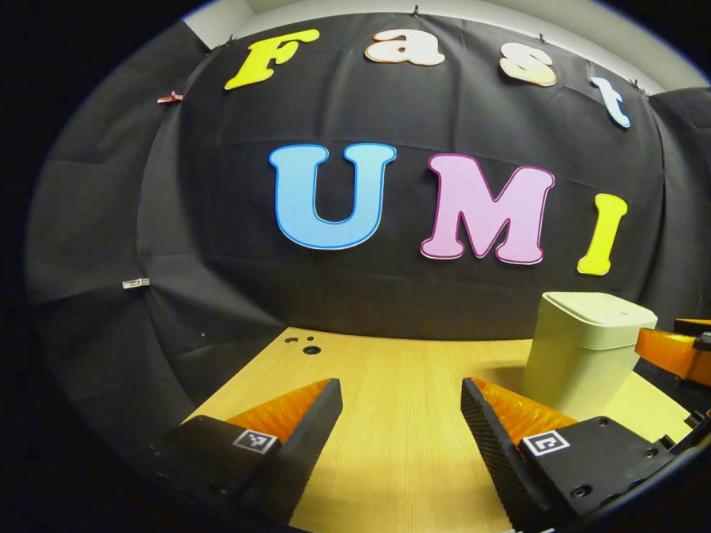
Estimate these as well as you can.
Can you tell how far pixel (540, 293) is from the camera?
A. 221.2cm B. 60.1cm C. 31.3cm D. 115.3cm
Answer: B. 60.1cm
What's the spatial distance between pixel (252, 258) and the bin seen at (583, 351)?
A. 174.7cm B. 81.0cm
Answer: B. 81.0cm
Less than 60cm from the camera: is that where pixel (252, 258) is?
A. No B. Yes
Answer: A. No
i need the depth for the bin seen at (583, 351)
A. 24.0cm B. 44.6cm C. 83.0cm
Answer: A. 24.0cm
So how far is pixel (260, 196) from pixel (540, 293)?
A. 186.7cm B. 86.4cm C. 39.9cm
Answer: B. 86.4cm
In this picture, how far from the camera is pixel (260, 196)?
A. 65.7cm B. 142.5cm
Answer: A. 65.7cm
